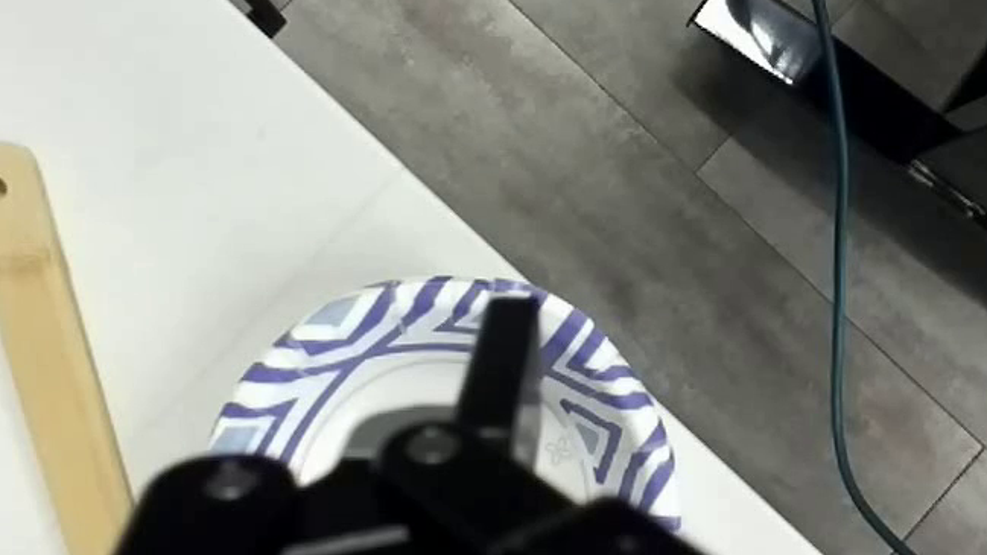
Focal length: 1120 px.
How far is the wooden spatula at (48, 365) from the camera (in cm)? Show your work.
Physical span ≈ 2.7 cm
Edge pixels: (9, 377), (92, 352)
Apparent span = √((92 - 9)² + (377 - 352)²) = 87 px
Distance from the camera = focal length × physical span / apparent span = 1120 × 2.7 / 87 = 34.8 cm
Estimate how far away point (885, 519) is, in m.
1.27
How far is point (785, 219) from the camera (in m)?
1.27
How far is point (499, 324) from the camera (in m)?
0.14
